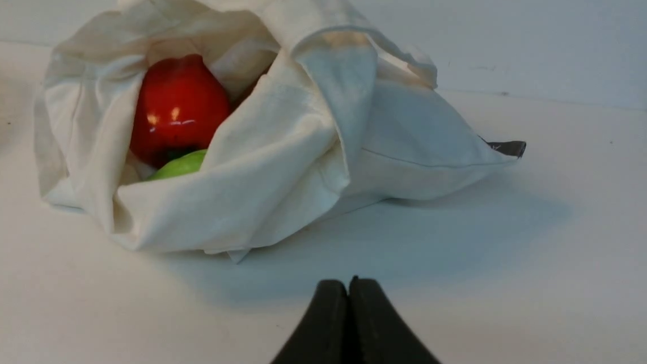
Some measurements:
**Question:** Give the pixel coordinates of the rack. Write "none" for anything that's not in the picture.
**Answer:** none

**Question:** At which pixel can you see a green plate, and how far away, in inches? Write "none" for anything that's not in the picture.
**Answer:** none

**Question:** Which of the bag at [297, 141] and point [384, 224] is at the greater distance from the camera? Write "none" for anything that's not in the picture.
**Answer:** Point [384, 224].

**Question:** i need the depth for point [326, 22]
**Answer:** Around 9.1 inches.

**Question:** Find which of point [249, 344] and point [14, 4] lies farther from the camera.
**Answer:** Point [14, 4].

